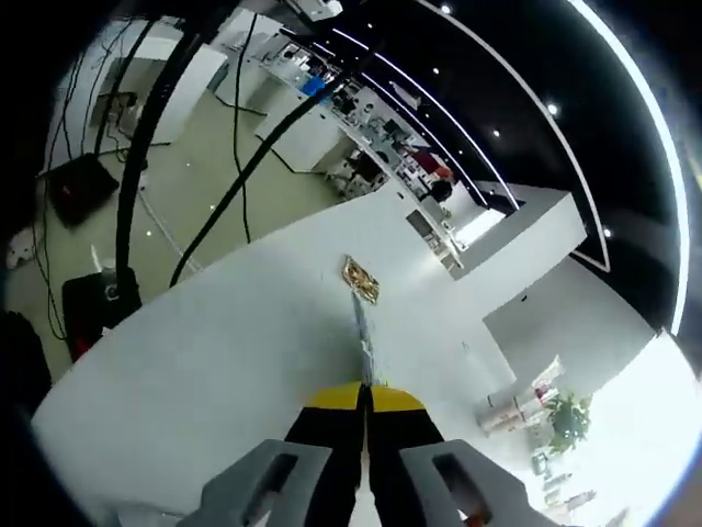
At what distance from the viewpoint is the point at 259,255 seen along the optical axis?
0.194 metres

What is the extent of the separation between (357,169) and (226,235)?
232.2 cm

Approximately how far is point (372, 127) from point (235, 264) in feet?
18.680

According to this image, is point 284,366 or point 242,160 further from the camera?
point 242,160

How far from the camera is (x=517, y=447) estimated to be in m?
0.442

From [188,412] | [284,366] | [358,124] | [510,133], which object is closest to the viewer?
[188,412]

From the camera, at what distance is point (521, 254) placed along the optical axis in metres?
2.277

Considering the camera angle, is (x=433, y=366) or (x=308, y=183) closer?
(x=433, y=366)

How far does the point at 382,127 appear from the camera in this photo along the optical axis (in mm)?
4598

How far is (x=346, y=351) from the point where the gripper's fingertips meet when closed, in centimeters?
8.4

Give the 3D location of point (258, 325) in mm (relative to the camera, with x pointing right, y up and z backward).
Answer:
(-73, -34, -152)

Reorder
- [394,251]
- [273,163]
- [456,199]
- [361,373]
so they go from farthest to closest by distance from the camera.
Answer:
[456,199] → [273,163] → [394,251] → [361,373]

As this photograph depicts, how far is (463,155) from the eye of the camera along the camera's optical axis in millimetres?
4939

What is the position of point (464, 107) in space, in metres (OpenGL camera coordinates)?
(1.887, 3.121, -3.059)

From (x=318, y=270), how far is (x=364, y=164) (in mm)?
3012

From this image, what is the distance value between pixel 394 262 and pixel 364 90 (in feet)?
19.227

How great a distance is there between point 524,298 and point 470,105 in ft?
11.074

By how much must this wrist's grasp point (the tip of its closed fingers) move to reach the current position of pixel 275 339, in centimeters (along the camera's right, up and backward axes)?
(-5.9, 0.6, -3.3)

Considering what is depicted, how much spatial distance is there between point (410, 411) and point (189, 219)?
1296 millimetres

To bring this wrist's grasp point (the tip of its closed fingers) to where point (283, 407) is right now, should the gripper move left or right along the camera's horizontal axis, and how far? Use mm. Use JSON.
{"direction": "left", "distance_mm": 47}

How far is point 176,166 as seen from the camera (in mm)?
985

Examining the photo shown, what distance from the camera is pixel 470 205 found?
563.3 centimetres

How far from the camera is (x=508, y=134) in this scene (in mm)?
2596

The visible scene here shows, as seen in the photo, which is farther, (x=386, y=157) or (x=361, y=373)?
(x=386, y=157)

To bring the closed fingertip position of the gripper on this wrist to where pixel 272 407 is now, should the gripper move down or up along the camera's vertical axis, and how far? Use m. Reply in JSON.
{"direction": "down", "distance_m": 0.030}

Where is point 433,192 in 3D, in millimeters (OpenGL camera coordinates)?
(1239, 1456, -3630)

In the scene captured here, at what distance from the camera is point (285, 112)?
192.1cm
